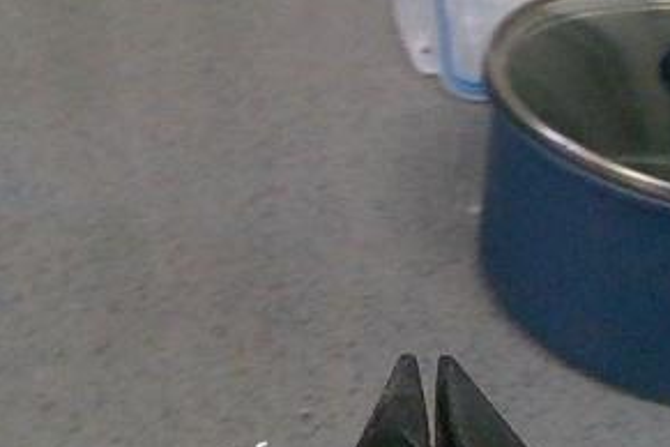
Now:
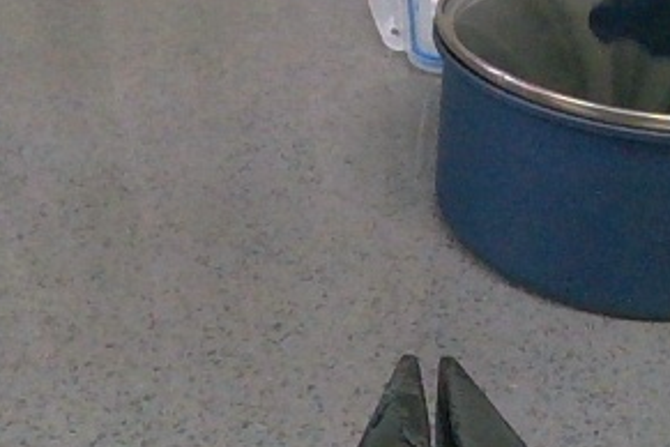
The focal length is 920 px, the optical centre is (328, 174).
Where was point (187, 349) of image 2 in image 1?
[204, 445]
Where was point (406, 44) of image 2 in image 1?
[438, 66]
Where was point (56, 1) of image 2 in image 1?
[59, 9]
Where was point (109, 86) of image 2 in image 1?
[116, 112]
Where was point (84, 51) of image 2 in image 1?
[89, 69]
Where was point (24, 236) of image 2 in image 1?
[22, 297]
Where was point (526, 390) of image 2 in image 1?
out of view
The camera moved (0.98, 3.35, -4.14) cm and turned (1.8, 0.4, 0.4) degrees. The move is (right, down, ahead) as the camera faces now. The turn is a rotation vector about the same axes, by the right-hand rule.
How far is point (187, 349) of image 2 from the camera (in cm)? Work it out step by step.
Match in image 1: (204, 445)
Lens distortion: small
With the camera's turn undone = (204, 445) rotated by (-1.8, -0.4, -0.4) degrees = (198, 478)
Parallax in y = 478 − 349 = 129 px
Pixels from centre = 478 − 174 = 304 px
Depth = (focal length × move down − pixels from centre × move ahead) ÷ parallax = (920 × 3.35 − 304 × (-4.14)) ÷ 129 = (3082 − (-1258.56)) ÷ 129 = 4340.56 ÷ 129 = 33.6 cm
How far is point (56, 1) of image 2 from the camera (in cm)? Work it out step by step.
Match in image 1: (59, 9)
Lens distortion: small
With the camera's turn undone = (59, 9) rotated by (-1.8, -0.4, -0.4) degrees = (52, 40)
Parallax in y = 40 − 1 = 39 px
Pixels from centre = 40 − 174 = -134 px
Depth = (focal length × move down − pixels from centre × move ahead) ÷ parallax = (920 × 3.35 − (-134) × (-4.14)) ÷ 39 = (3082 − 554.76) ÷ 39 = 2527.24 ÷ 39 = 64.8 cm
